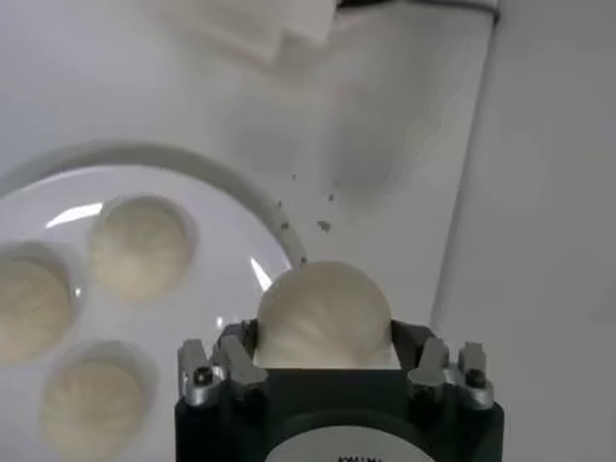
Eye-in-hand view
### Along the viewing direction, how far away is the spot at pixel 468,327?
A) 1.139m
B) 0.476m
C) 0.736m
B)

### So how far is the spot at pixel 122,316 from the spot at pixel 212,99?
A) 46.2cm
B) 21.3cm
B)

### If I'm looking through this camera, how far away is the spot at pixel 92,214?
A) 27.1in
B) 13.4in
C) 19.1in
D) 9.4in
B)

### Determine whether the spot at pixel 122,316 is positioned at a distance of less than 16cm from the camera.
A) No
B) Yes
A)

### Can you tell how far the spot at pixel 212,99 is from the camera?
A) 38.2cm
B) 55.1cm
A)

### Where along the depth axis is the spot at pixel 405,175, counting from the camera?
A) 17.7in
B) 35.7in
A)

